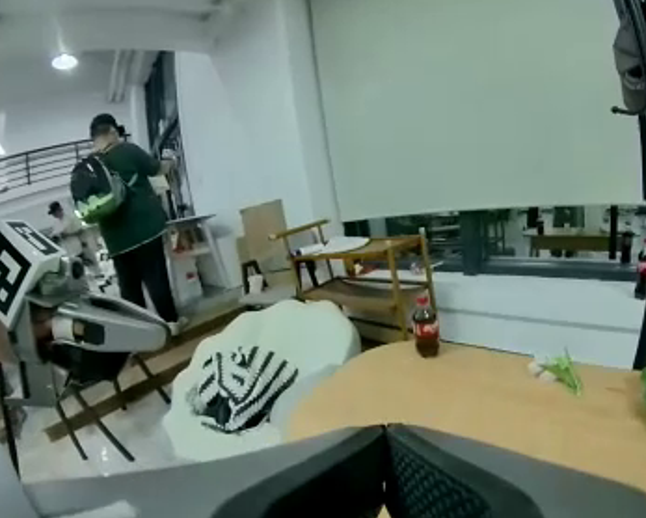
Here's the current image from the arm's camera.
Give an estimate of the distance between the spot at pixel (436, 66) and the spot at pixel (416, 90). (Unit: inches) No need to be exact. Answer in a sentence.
The real-world distance between the spot at pixel (436, 66) and the spot at pixel (416, 90) is approximately 6 inches.
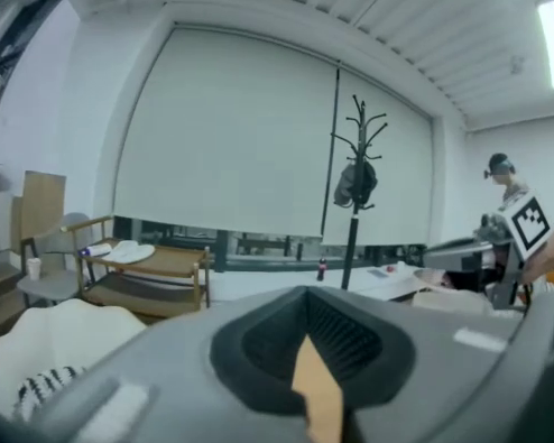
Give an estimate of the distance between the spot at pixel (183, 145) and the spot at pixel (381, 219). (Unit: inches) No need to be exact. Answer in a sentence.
The real-world distance between the spot at pixel (183, 145) and the spot at pixel (381, 219) is approximately 76 inches.
